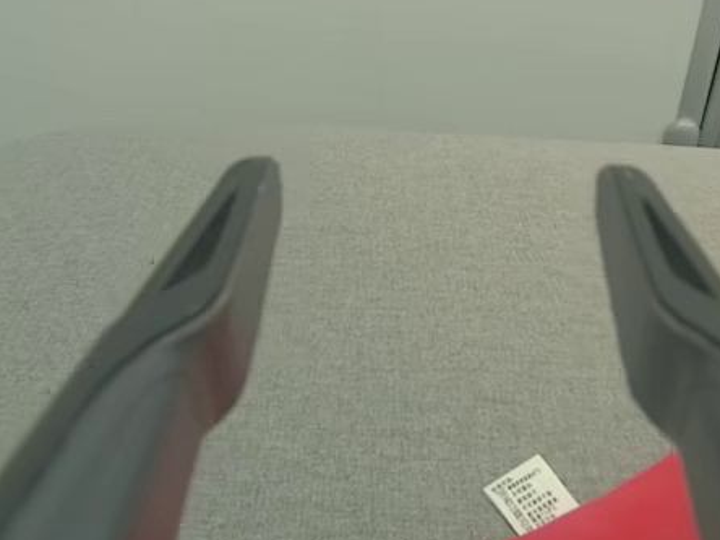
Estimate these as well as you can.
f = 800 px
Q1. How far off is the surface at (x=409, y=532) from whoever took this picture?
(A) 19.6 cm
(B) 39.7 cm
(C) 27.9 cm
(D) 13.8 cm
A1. (C) 27.9 cm

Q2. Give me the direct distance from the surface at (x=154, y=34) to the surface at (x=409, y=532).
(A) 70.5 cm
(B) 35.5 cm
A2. (A) 70.5 cm

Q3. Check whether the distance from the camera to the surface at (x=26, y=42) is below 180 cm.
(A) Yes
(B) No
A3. (A) Yes

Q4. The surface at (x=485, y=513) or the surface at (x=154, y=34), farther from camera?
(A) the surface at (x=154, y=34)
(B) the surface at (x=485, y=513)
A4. (A) the surface at (x=154, y=34)

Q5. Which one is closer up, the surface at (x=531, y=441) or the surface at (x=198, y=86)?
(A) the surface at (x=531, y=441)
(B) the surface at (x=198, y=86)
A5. (A) the surface at (x=531, y=441)

